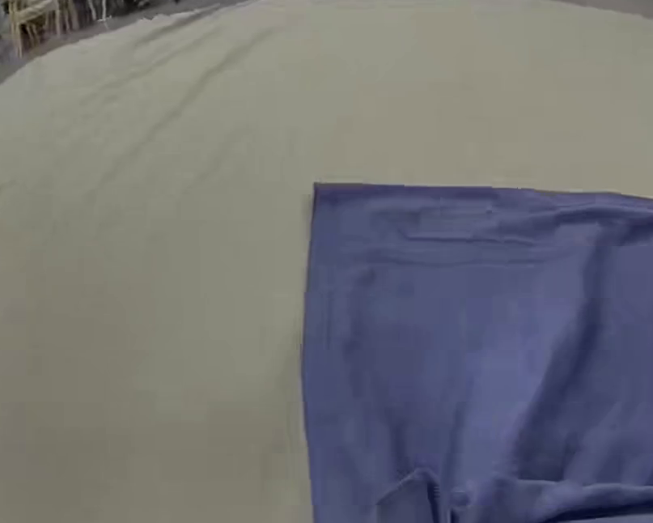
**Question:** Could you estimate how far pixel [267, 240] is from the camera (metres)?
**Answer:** Around 0.352 metres.

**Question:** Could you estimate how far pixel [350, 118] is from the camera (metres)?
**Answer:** Around 0.485 metres.

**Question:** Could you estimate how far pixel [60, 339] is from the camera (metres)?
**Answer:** Around 0.310 metres.

